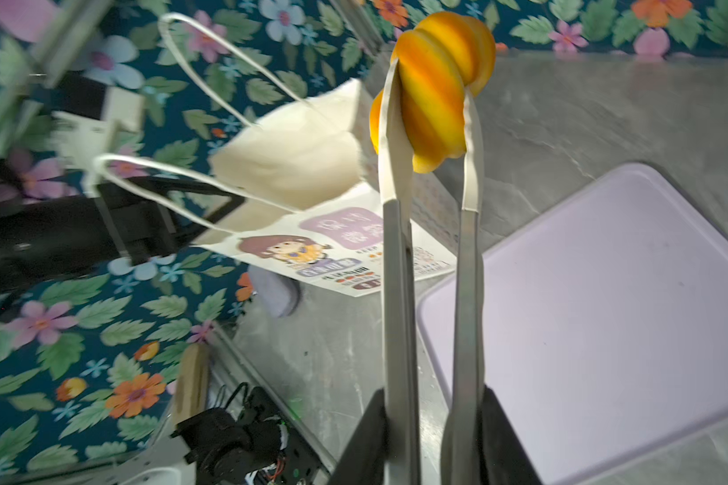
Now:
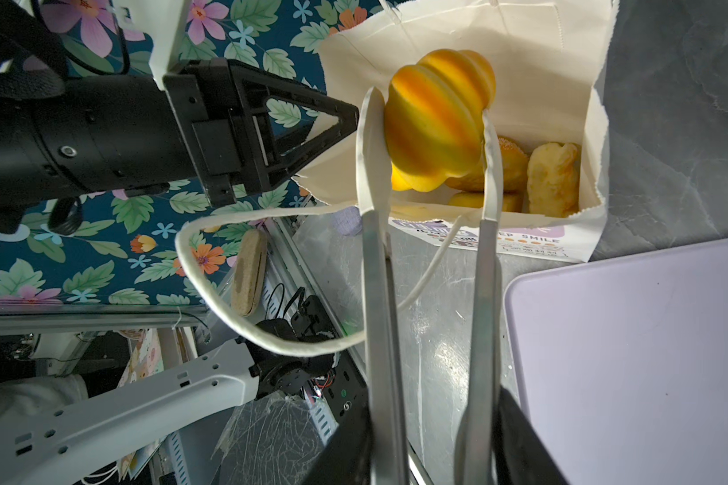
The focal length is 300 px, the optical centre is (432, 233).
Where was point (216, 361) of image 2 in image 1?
[148, 458]
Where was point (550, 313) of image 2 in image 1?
[451, 316]
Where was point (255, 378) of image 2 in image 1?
[192, 465]
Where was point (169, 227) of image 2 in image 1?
[100, 363]
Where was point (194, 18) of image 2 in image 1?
[123, 170]
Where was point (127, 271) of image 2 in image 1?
[52, 425]
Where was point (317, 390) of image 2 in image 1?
[268, 483]
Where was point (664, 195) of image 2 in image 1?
[502, 202]
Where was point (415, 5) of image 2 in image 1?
[268, 118]
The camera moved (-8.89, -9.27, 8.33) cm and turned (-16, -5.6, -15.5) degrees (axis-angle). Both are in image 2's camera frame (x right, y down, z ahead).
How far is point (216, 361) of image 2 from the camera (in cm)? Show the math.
Same point in image 1: (148, 458)
Lens distortion: small, but non-square pixels can throw off triangulation
Depth: about 35.0 cm
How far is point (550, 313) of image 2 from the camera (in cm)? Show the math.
Same point in image 1: (451, 316)
Lens distortion: small
Without the rotation = (451, 316) rotated by (16, 5.6, 15.5) degrees = (468, 237)
Disparity in x = 468 - 550 = -82 px
Pixels from centre = 468 - 432 = 36 px
Depth = (focal length * move right - pixels from centre * move ahead) / disparity = (300 * (-8.89) - 36 * 8.33) / (-82) = (-2667 - 299.88) / (-82) = -2966.88 / (-82) = 36.2 cm
